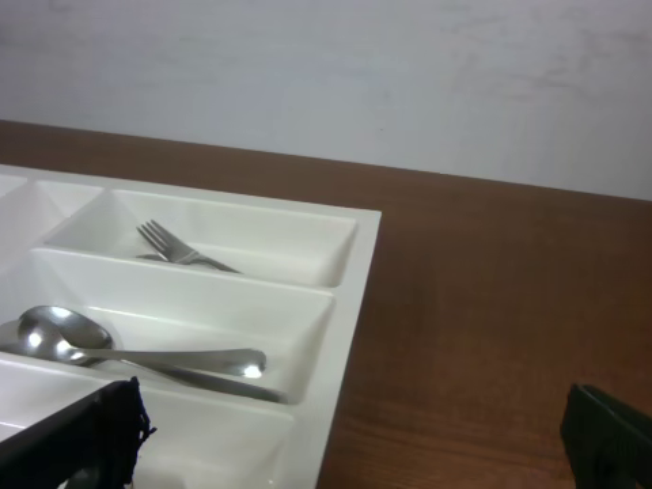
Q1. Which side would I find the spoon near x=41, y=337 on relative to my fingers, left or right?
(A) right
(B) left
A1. (B)

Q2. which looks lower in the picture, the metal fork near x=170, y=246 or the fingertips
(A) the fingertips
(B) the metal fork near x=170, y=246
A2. (A)

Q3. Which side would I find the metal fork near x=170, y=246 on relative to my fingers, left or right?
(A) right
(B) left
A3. (B)

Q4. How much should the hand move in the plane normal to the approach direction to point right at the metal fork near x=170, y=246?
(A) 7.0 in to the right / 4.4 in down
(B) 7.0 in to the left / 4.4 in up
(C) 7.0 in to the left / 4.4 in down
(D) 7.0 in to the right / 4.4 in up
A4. (C)

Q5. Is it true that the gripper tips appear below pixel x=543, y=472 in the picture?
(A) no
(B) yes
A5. (A)

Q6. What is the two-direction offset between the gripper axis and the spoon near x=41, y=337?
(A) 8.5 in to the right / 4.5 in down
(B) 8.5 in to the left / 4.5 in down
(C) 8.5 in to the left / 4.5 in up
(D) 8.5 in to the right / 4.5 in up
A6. (B)

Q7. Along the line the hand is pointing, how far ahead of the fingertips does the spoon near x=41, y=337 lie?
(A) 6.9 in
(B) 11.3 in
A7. (A)

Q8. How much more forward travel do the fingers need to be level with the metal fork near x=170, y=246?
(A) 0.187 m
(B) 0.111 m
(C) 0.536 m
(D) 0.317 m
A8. (D)

